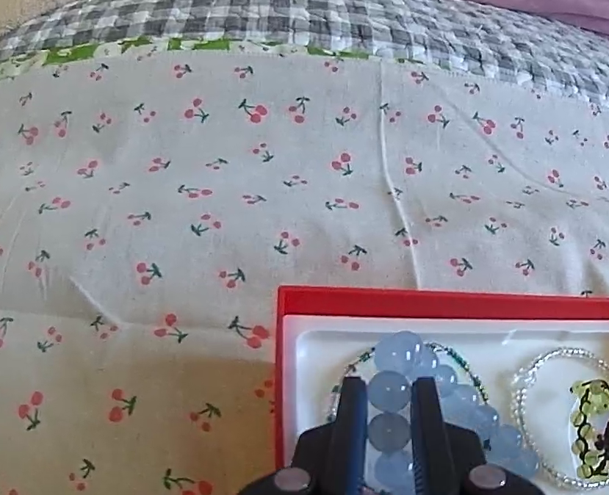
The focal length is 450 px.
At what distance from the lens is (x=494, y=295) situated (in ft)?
0.515

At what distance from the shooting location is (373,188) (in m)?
0.262

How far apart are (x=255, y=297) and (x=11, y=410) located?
126mm

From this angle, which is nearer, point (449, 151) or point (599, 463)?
point (599, 463)

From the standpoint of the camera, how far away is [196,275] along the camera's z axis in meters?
0.207

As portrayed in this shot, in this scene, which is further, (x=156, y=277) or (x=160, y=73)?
(x=160, y=73)

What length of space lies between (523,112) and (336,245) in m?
0.192

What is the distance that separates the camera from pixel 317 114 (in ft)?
0.921

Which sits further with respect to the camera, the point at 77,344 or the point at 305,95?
the point at 305,95

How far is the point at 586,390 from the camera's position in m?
0.145

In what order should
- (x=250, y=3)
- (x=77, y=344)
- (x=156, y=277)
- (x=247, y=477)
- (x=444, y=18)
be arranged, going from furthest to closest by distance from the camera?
(x=444, y=18)
(x=250, y=3)
(x=156, y=277)
(x=77, y=344)
(x=247, y=477)

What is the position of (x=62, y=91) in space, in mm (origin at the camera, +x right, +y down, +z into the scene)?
(-168, -106, 263)

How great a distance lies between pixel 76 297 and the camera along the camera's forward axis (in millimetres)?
190

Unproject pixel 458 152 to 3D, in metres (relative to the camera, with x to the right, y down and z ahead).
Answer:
(0.101, -0.065, 0.288)

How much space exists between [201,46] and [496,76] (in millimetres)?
226

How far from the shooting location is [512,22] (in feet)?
1.335

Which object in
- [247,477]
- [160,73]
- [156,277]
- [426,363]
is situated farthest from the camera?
[160,73]

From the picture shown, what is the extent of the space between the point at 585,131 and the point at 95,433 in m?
0.378

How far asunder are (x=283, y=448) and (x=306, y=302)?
50 millimetres

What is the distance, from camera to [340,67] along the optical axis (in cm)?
28.2

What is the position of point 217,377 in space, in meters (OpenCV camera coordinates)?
(-0.038, 0.053, 0.182)

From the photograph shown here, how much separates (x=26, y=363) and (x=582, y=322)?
24.7cm

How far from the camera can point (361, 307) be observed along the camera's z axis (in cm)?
15.8
